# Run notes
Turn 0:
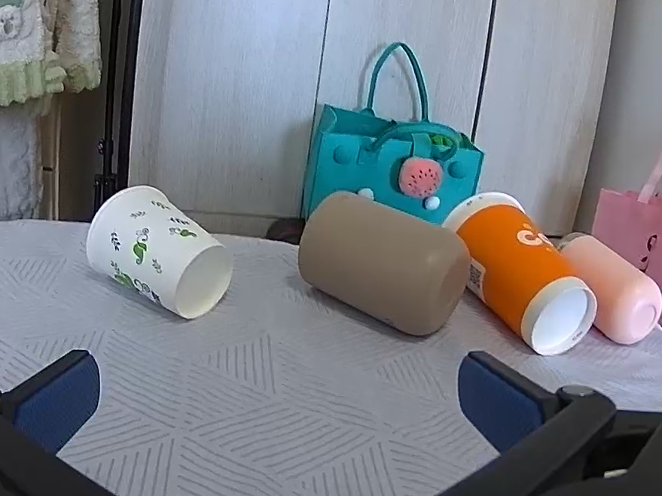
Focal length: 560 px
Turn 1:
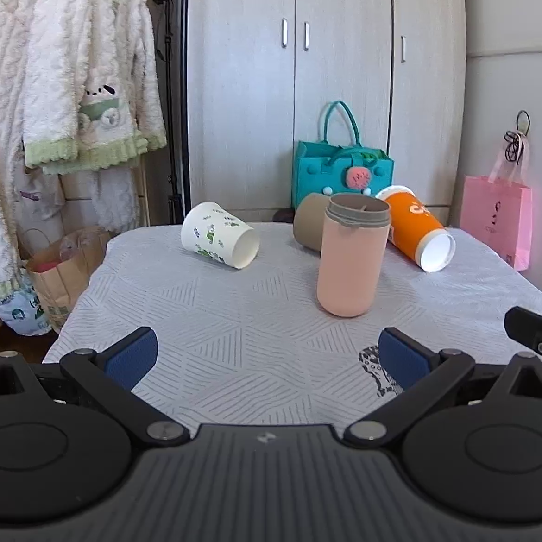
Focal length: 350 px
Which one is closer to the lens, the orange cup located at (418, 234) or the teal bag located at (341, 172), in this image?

the orange cup

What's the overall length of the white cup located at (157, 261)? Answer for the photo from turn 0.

10.0 cm

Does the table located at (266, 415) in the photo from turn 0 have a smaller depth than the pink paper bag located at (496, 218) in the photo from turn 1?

yep

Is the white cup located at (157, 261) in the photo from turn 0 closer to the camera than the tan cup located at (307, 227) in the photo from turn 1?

yep

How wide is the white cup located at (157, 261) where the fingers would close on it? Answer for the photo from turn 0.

6.0 cm

